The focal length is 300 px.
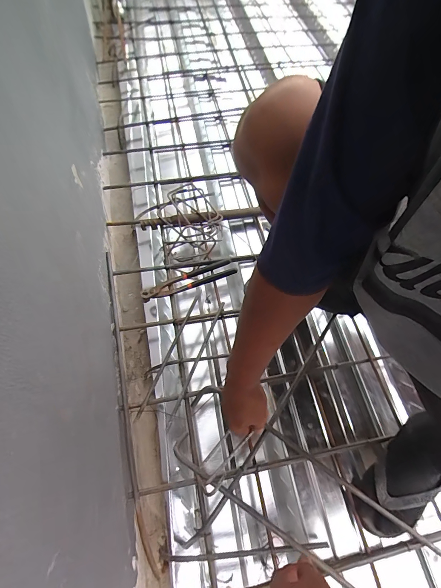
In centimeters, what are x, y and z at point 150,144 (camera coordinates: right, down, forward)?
(-24.9, -53.6, 108.1)

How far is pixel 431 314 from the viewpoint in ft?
0.837

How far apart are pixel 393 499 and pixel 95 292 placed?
642 mm

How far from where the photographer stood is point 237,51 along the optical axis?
3.965ft

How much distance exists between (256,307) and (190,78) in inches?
44.22

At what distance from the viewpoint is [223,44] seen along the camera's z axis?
1.205 meters

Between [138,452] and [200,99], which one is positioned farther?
[200,99]

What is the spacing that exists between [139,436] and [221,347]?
0.940ft

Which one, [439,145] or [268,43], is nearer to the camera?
[439,145]

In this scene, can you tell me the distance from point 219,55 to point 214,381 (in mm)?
1207

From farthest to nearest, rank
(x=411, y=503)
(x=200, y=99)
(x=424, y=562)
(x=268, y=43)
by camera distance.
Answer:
(x=268, y=43), (x=200, y=99), (x=424, y=562), (x=411, y=503)

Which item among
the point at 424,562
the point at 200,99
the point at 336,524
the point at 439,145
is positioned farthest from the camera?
the point at 200,99

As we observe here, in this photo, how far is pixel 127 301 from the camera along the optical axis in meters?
0.774

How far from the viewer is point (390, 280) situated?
0.247 meters

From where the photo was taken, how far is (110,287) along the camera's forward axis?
2.132ft

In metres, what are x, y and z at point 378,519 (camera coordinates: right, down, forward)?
(0.265, 0.379, 0.506)

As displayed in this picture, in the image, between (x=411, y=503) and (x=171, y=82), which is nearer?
(x=411, y=503)

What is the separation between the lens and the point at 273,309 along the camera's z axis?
346 millimetres

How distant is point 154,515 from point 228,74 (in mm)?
1311

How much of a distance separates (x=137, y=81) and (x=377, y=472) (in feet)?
4.454

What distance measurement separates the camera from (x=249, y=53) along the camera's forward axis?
1207mm

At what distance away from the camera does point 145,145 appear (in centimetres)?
106.6

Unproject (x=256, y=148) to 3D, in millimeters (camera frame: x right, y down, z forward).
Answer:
(45, -181, 375)
